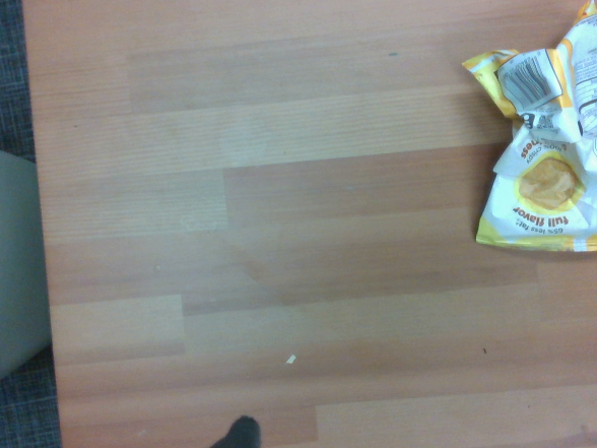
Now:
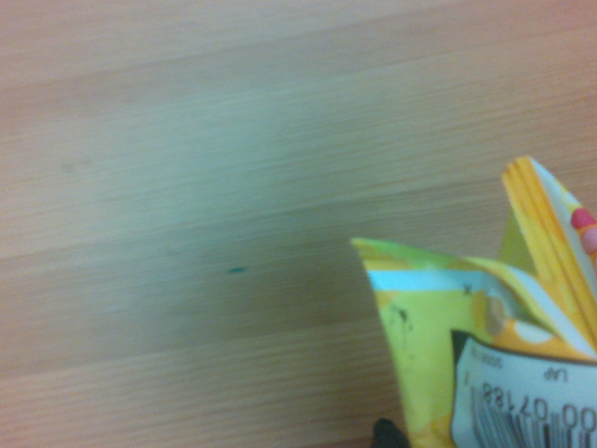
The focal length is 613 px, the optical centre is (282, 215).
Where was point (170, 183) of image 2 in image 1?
[362, 11]
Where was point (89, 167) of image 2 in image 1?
[326, 1]
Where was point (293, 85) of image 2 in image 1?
out of view
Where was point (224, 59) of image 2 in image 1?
out of view
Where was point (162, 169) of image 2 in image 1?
[360, 4]
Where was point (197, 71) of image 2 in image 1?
out of view
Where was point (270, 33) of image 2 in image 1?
out of view
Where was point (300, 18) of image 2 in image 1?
out of view
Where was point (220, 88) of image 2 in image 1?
out of view
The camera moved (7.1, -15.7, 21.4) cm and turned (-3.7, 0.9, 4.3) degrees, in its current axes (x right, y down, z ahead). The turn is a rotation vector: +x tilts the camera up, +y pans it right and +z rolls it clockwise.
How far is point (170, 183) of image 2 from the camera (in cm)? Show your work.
Same point in image 1: (362, 11)
Lens distortion: small
Without the rotation = (362, 11) rotated by (3.7, -0.9, -4.3) degrees = (337, -39)
Shift in y = -39 − 183 = -222 px
Pixels from centre = -39 − 215 = -254 px
Depth = (focal length × move down − pixels from centre × move ahead) / shift = (613 × (-15.7) − (-254) × 21.4) / (-222) = (-9624.1 − (-5435.6)) / (-222) = -4188.5 / (-222) = 18.9 cm
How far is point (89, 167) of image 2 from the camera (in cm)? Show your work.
Same point in image 1: (326, 1)
Lens distortion: small
Without the rotation = (326, 1) rotated by (3.7, -0.9, -4.3) degrees = (299, -47)
Shift in y = -47 − 167 = -214 px
Pixels from centre = -47 − 215 = -262 px
Depth = (focal length × move down − pixels from centre × move ahead) / shift = (613 × (-15.7) − (-262) × 21.4) / (-214) = (-9624.1 − (-5606.8)) / (-214) = -4017.3 / (-214) = 18.8 cm
